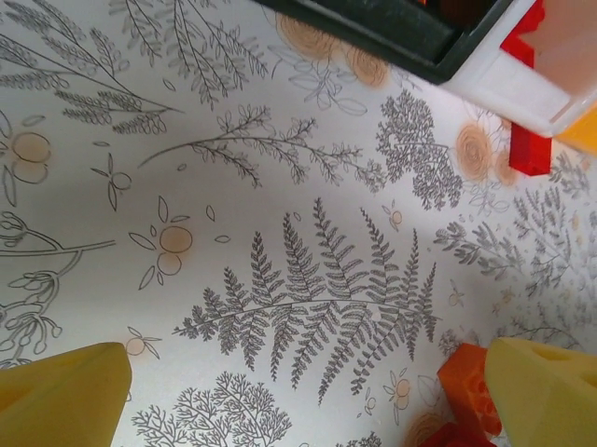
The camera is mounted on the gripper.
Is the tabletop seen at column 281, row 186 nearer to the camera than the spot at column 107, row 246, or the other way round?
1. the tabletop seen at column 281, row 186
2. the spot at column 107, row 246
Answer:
2.
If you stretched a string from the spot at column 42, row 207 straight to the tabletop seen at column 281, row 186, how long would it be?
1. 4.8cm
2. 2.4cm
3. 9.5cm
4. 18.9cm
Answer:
3.
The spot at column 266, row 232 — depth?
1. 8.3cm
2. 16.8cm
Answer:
2.
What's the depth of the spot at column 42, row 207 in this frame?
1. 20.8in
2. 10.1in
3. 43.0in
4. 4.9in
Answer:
4.
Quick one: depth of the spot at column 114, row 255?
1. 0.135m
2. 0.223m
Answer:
1.
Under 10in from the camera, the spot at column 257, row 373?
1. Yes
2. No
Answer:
1.
